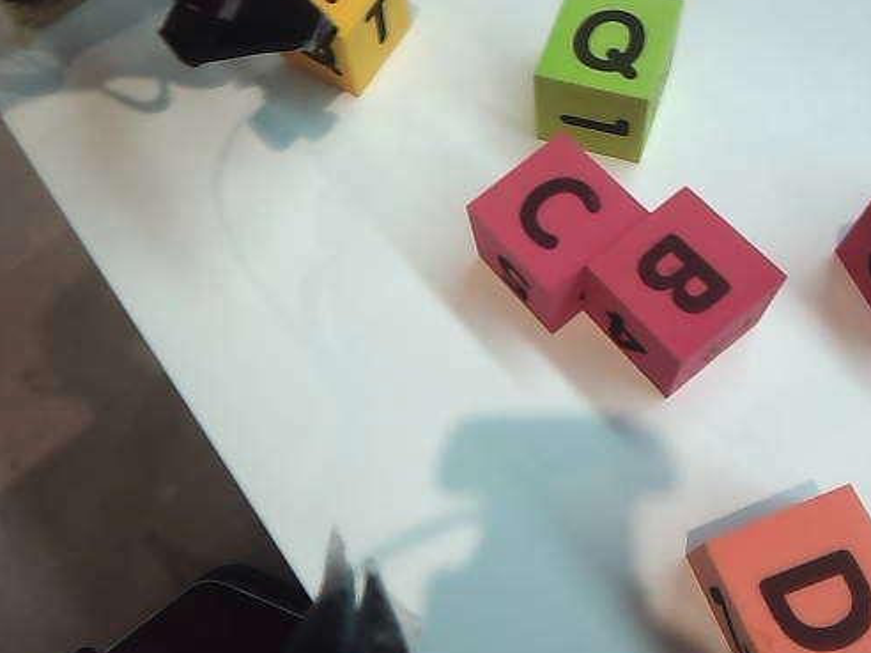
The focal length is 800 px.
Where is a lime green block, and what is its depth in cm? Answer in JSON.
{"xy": [608, 53], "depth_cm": 33.9}
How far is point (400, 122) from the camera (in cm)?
40.2
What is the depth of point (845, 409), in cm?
31.7
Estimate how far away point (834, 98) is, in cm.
36.9
